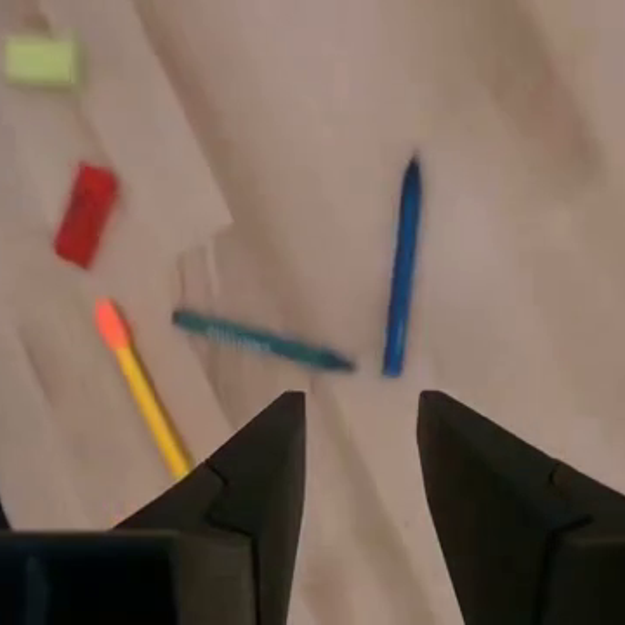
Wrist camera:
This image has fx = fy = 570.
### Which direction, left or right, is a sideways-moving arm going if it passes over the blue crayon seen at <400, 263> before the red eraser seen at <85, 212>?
left

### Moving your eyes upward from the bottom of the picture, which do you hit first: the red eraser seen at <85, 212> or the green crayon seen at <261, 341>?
the green crayon

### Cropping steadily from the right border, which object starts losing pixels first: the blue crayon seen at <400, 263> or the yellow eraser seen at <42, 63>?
the blue crayon

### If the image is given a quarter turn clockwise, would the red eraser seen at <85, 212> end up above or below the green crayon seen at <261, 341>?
above

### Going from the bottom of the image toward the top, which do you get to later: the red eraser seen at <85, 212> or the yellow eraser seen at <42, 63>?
the yellow eraser

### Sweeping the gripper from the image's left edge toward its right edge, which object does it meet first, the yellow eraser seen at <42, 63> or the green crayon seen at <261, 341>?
the yellow eraser

